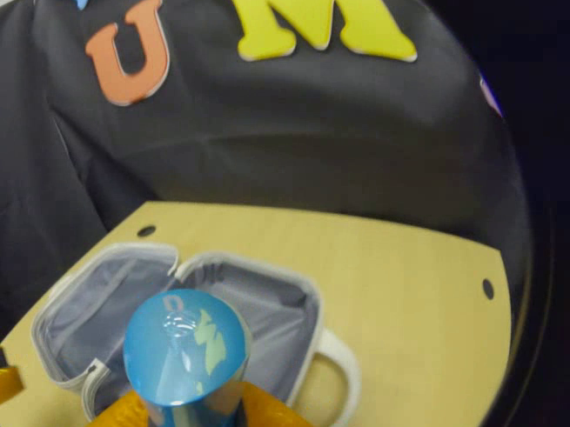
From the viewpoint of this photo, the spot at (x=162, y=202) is 28.1 in away.
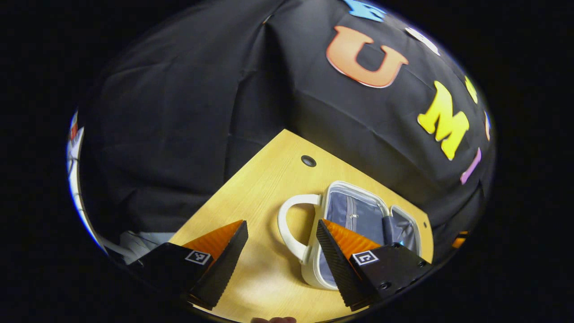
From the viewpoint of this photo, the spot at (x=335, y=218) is 8.7 in away.
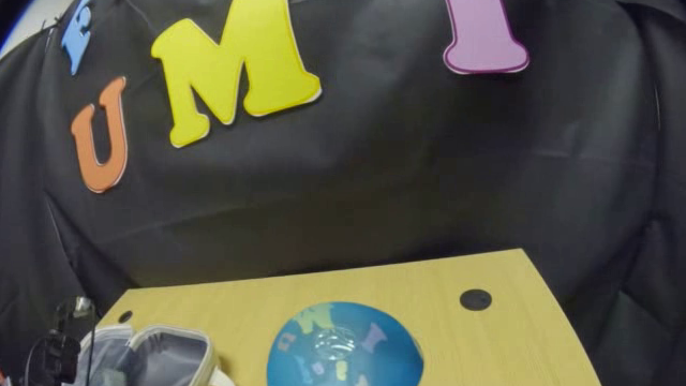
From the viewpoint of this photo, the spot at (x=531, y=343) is 16.4 in away.
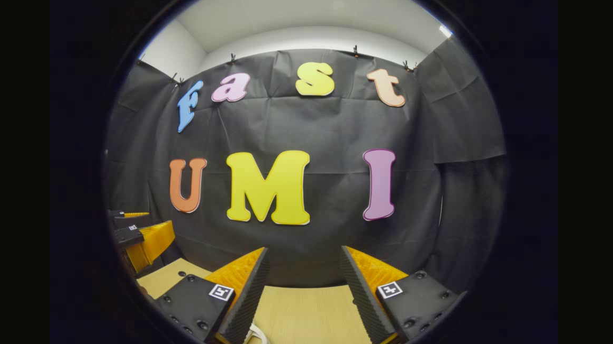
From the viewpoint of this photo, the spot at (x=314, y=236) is 24.8 in away.
